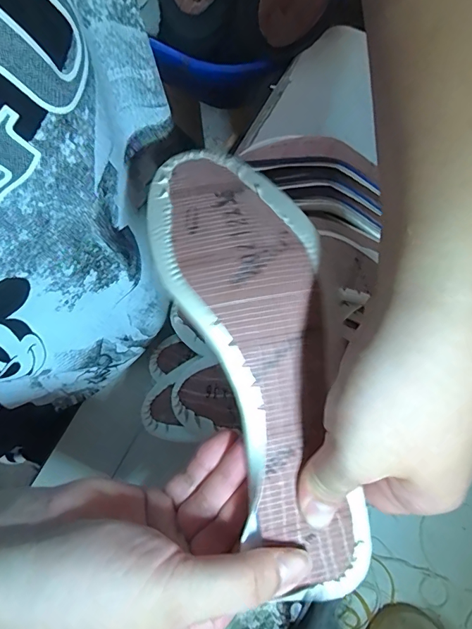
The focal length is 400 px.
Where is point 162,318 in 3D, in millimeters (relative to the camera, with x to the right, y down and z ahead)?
(-66, 3, 361)

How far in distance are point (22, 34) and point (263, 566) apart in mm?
227

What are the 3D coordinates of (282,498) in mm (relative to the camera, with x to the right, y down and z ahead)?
(21, 85, 185)

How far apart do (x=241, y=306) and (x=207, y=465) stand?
0.086 m

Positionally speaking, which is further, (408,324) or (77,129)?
(77,129)

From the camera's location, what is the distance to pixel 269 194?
0.204 meters

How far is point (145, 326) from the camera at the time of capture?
1.118 ft

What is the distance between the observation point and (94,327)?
0.936ft

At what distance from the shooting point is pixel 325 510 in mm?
179

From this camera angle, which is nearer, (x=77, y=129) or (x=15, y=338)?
(x=77, y=129)

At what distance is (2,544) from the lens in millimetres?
154

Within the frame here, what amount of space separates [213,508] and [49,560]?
0.076 meters

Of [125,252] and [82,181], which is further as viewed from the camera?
[125,252]

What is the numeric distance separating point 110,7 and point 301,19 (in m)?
0.387

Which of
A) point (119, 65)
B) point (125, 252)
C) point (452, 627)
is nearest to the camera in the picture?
point (119, 65)

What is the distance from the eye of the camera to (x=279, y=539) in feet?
0.601

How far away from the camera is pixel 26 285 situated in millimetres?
208

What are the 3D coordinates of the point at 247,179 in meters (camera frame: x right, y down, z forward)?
(0.006, -0.070, 0.210)

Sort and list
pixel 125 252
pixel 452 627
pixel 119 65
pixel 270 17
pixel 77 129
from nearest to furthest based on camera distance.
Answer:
pixel 77 129 → pixel 119 65 → pixel 125 252 → pixel 452 627 → pixel 270 17

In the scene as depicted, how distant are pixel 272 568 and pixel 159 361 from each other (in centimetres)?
22.6

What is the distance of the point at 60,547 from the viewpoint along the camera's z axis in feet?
0.502

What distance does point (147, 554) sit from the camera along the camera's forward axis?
15.9cm

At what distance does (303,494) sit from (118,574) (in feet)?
0.271
